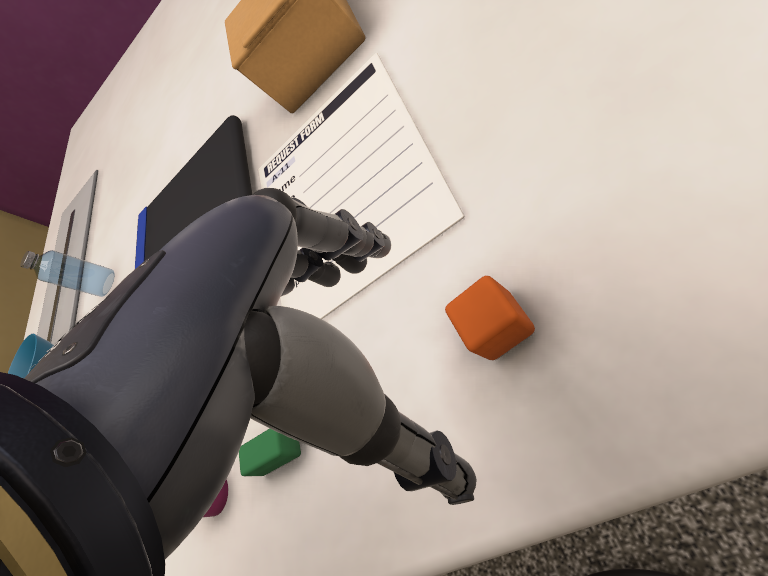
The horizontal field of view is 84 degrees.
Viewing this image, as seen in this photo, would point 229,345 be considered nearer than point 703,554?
Yes

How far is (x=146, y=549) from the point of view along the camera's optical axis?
2.53 inches

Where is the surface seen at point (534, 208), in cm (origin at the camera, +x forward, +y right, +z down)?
(32.0, 11.3, -6.0)

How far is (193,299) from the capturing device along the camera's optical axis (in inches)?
3.49

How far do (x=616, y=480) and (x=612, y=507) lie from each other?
1.5cm

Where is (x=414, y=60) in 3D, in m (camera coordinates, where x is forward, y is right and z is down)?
(0.463, 0.033, -0.247)

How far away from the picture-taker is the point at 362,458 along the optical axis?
12.1 centimetres

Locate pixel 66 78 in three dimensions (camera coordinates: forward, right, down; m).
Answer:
(2.042, -1.521, -1.004)

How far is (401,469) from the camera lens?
5.32 inches

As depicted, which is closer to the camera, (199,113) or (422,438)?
(422,438)

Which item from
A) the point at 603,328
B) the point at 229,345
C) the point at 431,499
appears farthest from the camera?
the point at 431,499

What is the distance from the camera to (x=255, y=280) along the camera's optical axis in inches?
4.06

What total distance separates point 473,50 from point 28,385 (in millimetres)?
448

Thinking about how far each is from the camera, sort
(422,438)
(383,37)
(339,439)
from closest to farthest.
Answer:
(339,439) < (422,438) < (383,37)

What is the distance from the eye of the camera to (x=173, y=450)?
71 millimetres

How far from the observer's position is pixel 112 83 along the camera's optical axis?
134.4cm

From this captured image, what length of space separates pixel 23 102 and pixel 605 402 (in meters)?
2.79

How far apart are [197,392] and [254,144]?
24.31 inches

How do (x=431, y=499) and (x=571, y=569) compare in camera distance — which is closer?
(x=431, y=499)

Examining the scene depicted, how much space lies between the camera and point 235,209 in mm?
119

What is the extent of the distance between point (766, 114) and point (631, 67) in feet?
0.31

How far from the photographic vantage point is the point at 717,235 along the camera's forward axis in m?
0.24

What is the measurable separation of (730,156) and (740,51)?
7.4 cm
